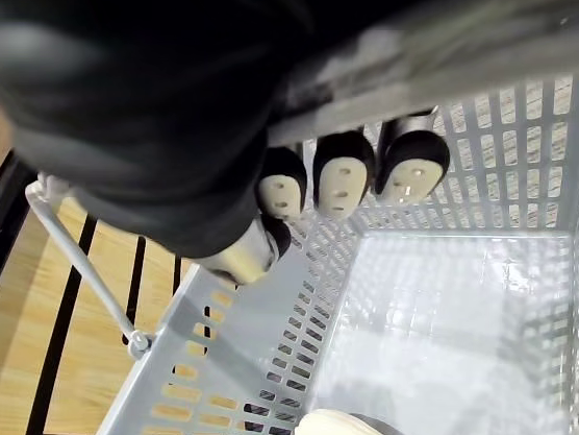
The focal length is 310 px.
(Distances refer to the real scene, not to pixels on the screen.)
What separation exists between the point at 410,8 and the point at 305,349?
0.306 m

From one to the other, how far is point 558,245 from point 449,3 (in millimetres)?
313

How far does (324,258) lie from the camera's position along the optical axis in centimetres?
33.2

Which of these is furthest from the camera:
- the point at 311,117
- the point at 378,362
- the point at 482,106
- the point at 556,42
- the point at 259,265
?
the point at 378,362

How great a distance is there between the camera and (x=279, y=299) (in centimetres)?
28.3

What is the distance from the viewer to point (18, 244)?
40.8 cm

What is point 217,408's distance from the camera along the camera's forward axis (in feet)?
0.767

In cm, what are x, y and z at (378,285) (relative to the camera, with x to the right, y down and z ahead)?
(9.6, 7.3, 34.3)

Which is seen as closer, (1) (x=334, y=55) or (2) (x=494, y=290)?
(1) (x=334, y=55)

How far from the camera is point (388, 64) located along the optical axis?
2.45 inches

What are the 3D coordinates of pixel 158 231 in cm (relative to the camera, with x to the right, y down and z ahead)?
(-3.1, 0.3, 7.3)

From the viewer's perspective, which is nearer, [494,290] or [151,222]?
[151,222]

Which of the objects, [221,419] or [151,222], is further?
[221,419]

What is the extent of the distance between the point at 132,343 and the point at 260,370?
0.122 metres

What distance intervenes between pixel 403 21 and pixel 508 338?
30.0 cm

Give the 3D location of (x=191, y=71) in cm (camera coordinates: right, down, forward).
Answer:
(-1.5, -2.3, 4.9)

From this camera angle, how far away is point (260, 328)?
0.877 ft

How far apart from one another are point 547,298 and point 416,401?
0.141 m

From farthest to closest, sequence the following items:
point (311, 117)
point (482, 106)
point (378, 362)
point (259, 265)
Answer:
1. point (378, 362)
2. point (482, 106)
3. point (259, 265)
4. point (311, 117)

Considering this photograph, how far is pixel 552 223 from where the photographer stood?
27.9 cm

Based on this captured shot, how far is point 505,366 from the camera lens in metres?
0.259

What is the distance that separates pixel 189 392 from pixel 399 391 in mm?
187

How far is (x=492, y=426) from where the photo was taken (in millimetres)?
244
